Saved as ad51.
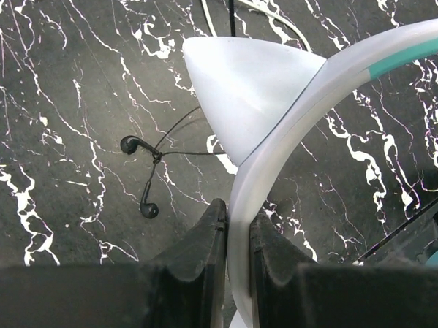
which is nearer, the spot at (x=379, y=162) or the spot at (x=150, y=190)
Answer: The nearer one is the spot at (x=150, y=190).
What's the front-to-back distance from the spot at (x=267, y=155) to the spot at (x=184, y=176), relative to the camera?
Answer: Close to 0.229m.
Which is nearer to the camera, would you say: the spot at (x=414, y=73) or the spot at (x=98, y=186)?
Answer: Looks like the spot at (x=98, y=186).
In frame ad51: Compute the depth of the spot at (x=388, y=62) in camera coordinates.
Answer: 0.091m, roughly.
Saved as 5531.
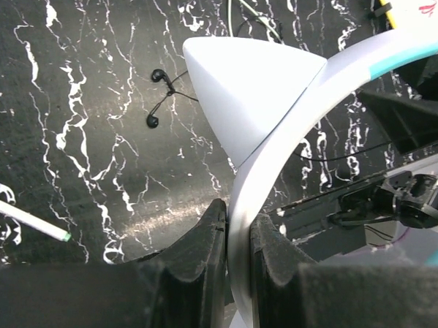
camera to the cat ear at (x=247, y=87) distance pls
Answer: About 0.106m from the camera.
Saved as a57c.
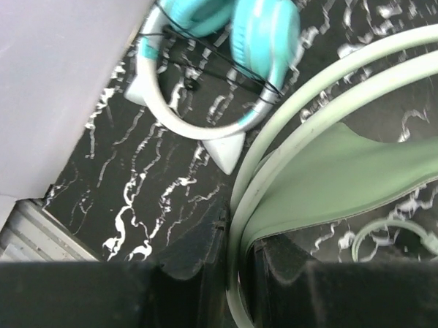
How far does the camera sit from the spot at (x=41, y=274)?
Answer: It's roughly 0.035m from the lens.
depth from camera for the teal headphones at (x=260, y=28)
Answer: Close to 0.292m.
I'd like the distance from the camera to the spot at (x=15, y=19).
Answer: Roughly 0.328m from the viewpoint.
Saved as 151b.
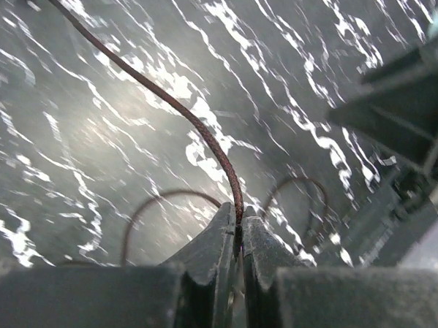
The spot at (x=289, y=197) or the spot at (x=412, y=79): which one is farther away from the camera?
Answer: It would be the spot at (x=289, y=197).
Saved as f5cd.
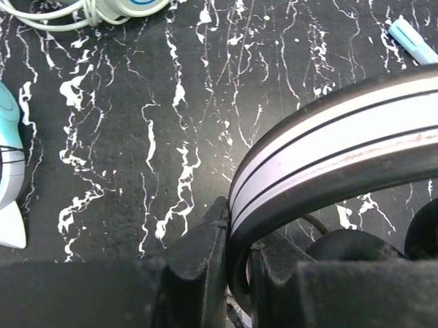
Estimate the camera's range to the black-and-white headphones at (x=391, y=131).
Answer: Roughly 0.071m from the viewpoint.
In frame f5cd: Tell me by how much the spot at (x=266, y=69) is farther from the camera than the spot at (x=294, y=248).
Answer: The spot at (x=266, y=69) is farther by 0.312m.
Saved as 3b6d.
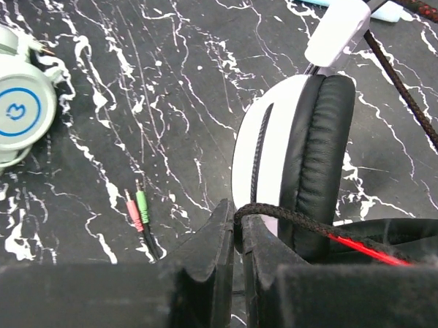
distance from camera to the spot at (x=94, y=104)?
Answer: Looks like 0.377m.
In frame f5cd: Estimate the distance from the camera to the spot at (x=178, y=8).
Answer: The depth is 0.410m.
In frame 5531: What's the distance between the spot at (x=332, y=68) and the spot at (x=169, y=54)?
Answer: I get 0.417m.
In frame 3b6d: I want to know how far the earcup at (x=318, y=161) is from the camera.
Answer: Looks like 0.135m.
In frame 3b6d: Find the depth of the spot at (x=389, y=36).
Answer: Depth: 0.324m.
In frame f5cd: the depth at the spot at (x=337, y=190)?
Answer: The depth is 0.075m.
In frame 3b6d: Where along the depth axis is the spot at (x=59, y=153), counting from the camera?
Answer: Approximately 0.376m.
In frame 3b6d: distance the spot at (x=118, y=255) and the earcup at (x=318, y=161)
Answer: That's roughly 0.279m.
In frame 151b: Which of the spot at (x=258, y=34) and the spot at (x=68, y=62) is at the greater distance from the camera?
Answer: The spot at (x=258, y=34) is further.
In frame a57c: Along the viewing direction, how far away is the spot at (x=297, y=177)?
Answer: Estimated at 0.108m.
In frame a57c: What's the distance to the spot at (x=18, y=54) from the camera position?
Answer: It's about 0.347m away.
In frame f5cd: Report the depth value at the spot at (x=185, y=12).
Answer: Maybe 0.410m.
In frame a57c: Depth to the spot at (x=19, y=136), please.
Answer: 0.399m from the camera.
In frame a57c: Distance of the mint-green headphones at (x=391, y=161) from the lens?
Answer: 0.097m from the camera.
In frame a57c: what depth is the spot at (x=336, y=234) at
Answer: The depth is 0.325m.
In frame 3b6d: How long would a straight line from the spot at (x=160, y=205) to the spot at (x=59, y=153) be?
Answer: It's about 0.136m.
